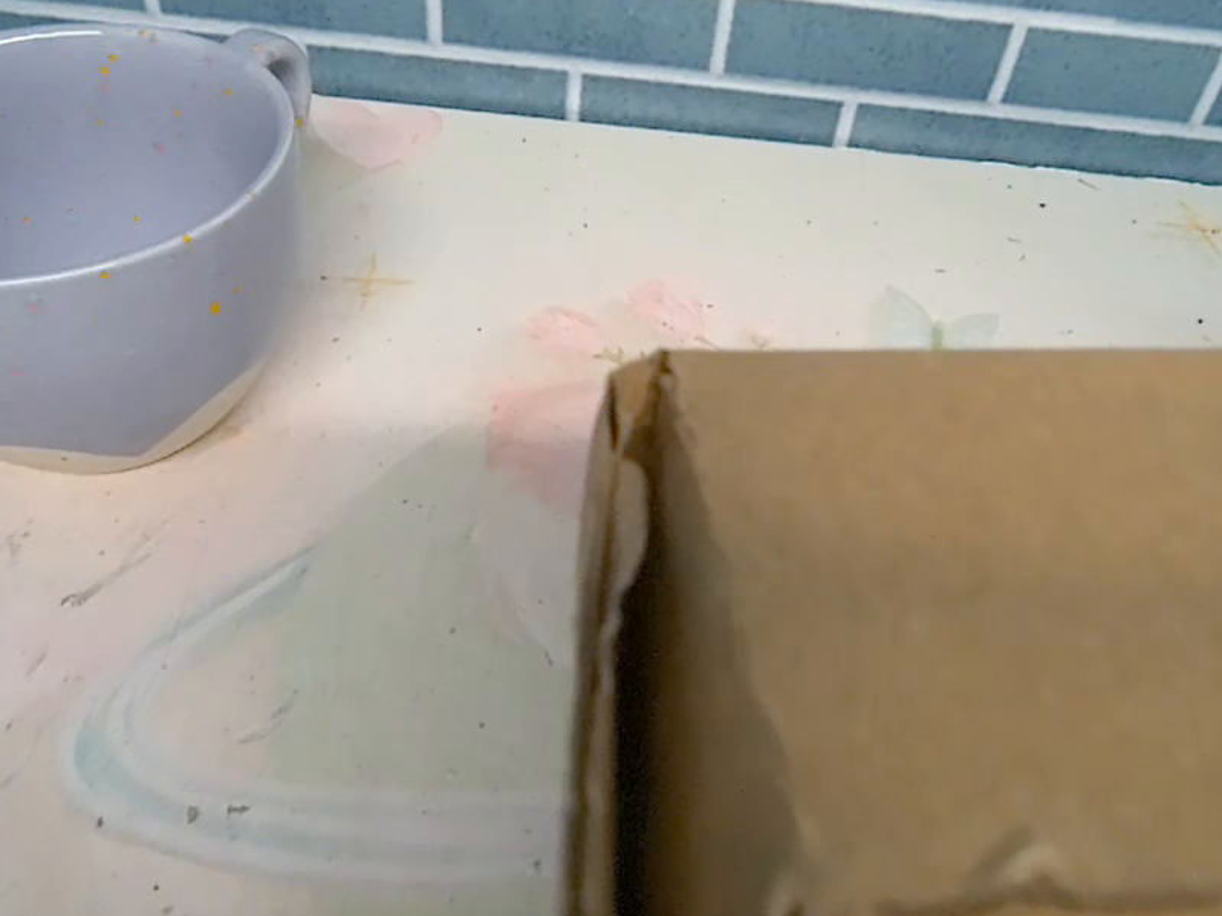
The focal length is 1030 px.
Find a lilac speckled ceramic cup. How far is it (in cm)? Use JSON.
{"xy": [23, 280], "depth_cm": 22.3}
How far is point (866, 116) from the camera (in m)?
0.47
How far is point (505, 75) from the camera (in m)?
0.46
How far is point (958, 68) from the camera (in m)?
0.46
